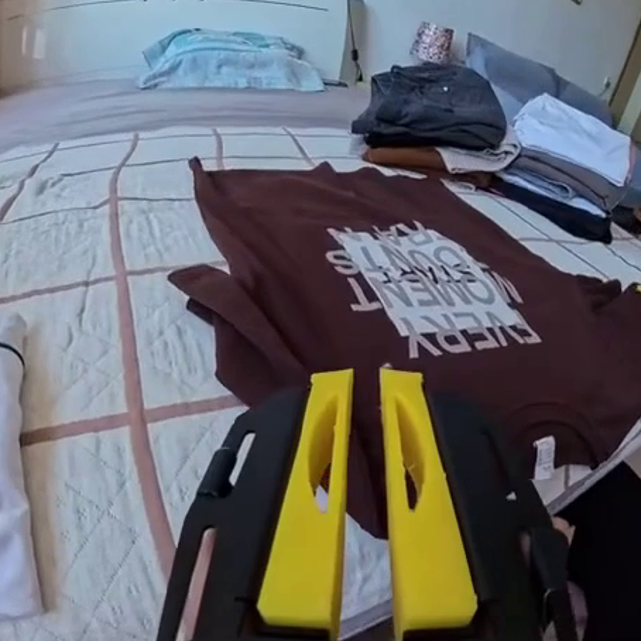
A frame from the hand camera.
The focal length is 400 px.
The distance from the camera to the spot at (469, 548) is 63 mm.
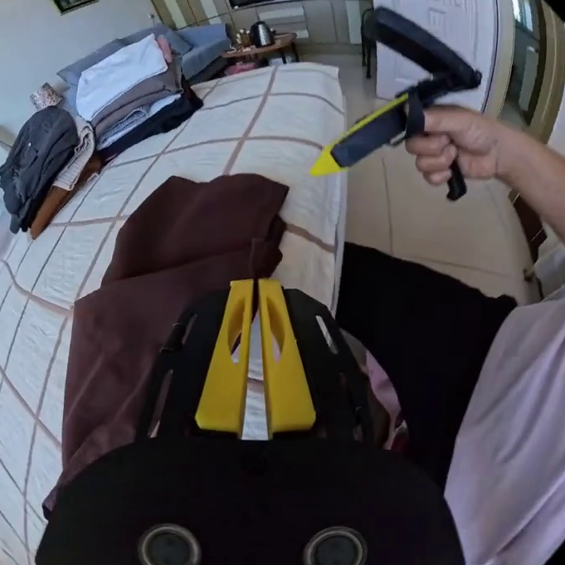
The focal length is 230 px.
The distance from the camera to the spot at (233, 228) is 265 mm.
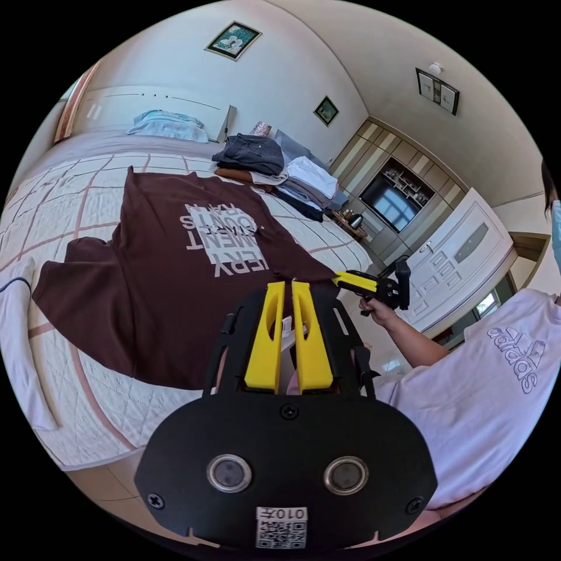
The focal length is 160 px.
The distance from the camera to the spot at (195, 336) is 185 mm.
